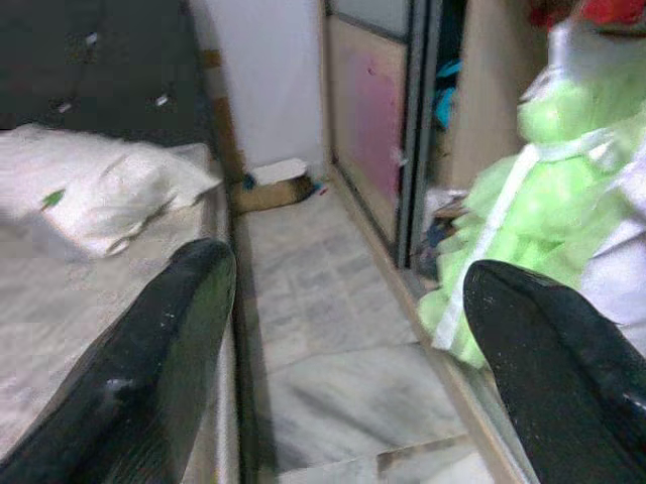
the spot at pixel column 531, row 104 rearward offset from the spot at pixel column 17, row 429 (m): 0.14
the spot at pixel column 392, row 463/the spot at pixel column 286, row 344 closer to camera: spot at pixel column 392, row 463
the spot at pixel column 382, row 410 depth (from camera) (m): 0.96
measured depth of the spot at pixel column 441, row 296 (m): 0.87
